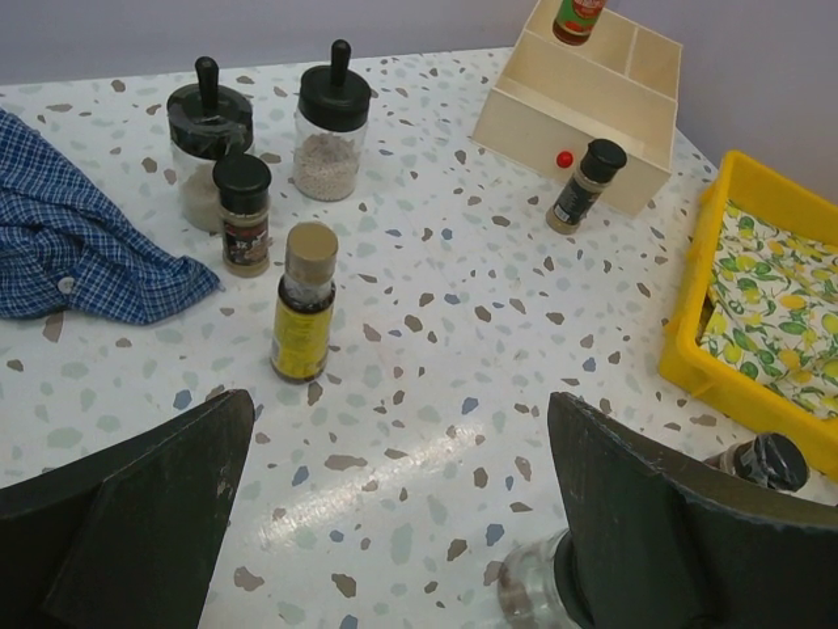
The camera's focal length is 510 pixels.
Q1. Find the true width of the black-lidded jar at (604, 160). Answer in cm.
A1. 3.4

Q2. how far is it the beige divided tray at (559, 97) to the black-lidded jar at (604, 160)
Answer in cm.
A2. 26.4

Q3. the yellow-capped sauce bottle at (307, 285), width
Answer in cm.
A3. 3.4

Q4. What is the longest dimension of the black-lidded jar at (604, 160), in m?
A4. 0.110

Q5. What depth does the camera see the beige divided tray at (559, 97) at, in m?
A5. 0.708

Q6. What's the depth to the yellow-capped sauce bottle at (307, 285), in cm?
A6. 30.2

